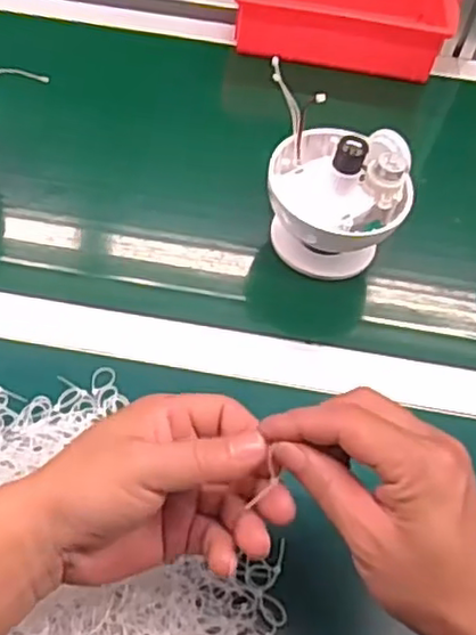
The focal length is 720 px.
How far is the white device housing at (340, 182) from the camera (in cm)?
61.6
